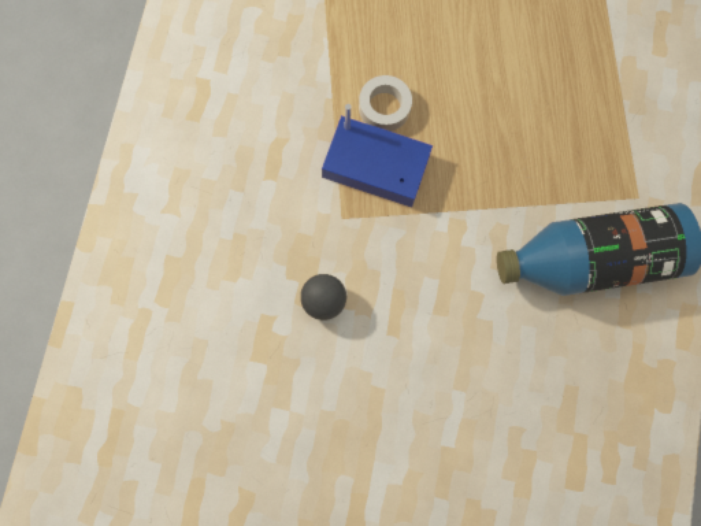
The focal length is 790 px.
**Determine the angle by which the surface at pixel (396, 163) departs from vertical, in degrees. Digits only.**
90

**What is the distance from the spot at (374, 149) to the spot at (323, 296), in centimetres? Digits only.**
15.3

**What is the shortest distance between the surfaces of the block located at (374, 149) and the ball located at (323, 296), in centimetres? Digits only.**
9.3

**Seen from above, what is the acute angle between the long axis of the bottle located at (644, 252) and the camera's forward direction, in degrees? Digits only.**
77

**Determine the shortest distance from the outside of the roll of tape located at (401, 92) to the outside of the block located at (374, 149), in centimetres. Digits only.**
0.7

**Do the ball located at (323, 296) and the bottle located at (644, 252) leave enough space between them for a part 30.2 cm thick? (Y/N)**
N

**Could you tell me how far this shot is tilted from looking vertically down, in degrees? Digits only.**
13

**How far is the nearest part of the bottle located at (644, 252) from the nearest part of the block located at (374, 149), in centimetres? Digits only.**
9.1

